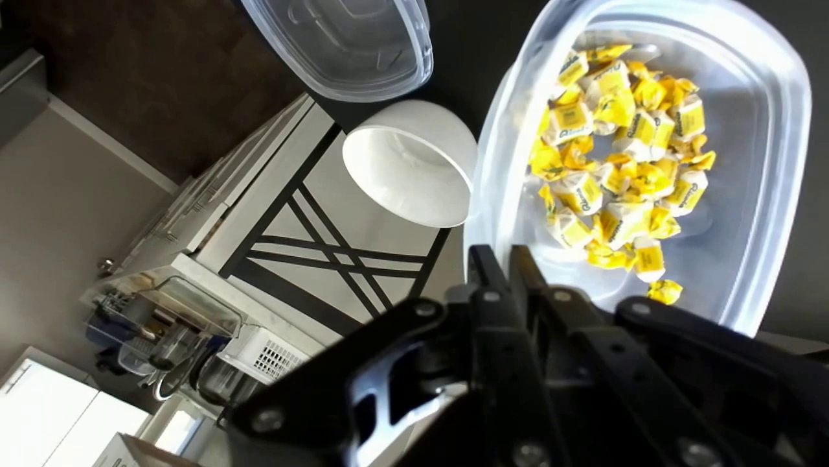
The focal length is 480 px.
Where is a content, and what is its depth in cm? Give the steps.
Location: (617, 195)
Edges: (595, 266), (646, 64)
Size in the image = √((646 − 595)² + (266 − 64)²) = 208 px
Actual size ≈ 9.0 cm
Depth = focal length × actual size / size in the image = 480 × 9.0 / 208 = 20.8 cm
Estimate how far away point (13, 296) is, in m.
2.606
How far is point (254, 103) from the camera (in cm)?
214.7
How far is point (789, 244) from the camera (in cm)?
46.3
